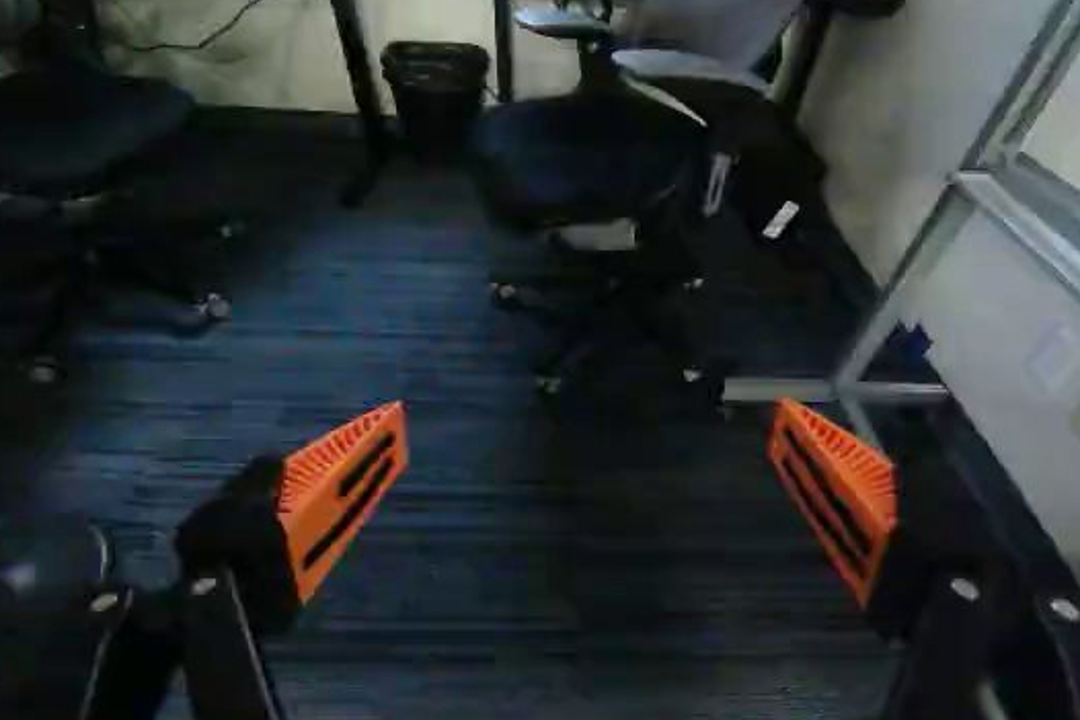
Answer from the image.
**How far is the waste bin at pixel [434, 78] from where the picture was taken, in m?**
About 1.755 metres

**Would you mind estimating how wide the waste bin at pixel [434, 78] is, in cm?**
About 31.4 centimetres

